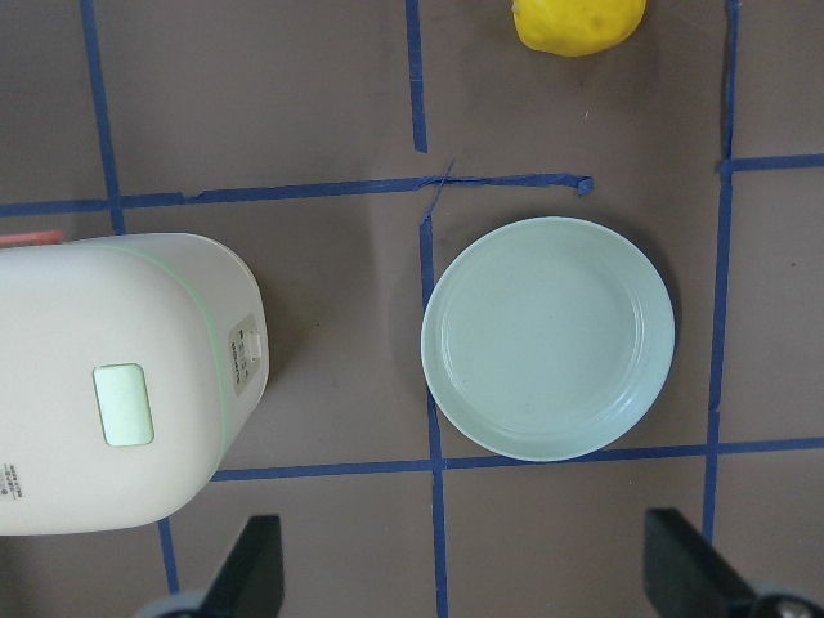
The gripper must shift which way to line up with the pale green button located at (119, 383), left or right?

left

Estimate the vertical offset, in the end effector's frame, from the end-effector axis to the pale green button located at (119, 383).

up 0.006m

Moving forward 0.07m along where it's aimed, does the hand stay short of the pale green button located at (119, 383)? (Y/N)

Y

